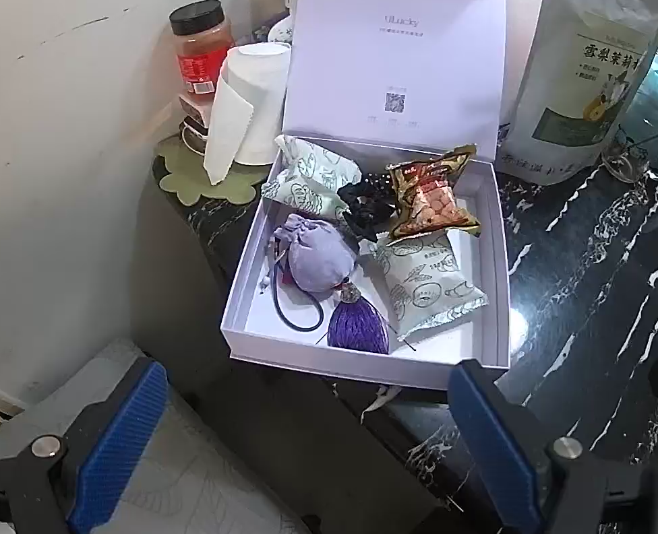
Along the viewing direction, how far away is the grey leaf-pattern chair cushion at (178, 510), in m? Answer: Approx. 0.484 m
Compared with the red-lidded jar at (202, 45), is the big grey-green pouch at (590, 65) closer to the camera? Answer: Yes
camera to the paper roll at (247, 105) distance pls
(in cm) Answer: Approx. 40.9 cm
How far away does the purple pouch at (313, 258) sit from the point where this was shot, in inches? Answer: Approx. 15.1 in
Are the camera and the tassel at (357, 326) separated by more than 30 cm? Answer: Yes
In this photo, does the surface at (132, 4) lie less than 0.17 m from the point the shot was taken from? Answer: No
